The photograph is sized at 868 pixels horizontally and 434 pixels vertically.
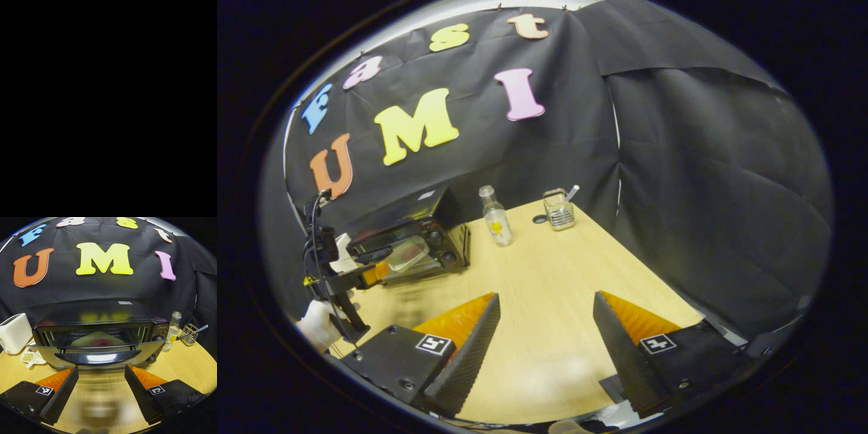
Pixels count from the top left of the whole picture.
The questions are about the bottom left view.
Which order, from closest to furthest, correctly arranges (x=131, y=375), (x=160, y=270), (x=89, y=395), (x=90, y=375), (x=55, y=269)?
1. (x=131, y=375)
2. (x=89, y=395)
3. (x=90, y=375)
4. (x=55, y=269)
5. (x=160, y=270)

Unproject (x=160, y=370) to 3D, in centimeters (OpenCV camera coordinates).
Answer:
(17.5, 16.5, 25.2)

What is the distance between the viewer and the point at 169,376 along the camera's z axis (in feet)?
0.724

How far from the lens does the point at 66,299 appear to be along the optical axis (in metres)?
0.453

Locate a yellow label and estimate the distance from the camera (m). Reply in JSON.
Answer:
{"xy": [171, 339], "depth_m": 0.294}

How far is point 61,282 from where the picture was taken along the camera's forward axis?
1.338 feet

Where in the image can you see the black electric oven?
[100,343]

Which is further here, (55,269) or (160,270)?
(160,270)

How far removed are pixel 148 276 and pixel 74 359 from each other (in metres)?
0.594

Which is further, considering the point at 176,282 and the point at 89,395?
the point at 176,282

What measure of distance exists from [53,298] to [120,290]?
1.195 ft

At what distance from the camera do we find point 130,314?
0.220m

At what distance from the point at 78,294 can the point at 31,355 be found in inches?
15.51

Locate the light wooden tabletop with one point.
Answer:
(181, 370)

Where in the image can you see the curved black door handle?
(97,357)

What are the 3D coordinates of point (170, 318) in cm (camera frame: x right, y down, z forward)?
(48.3, -6.2, 63.6)

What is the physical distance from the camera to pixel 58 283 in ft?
1.336

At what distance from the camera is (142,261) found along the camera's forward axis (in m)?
0.432

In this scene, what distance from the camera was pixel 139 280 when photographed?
0.478 metres

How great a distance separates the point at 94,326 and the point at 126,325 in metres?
0.061

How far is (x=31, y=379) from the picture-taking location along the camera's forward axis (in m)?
0.186
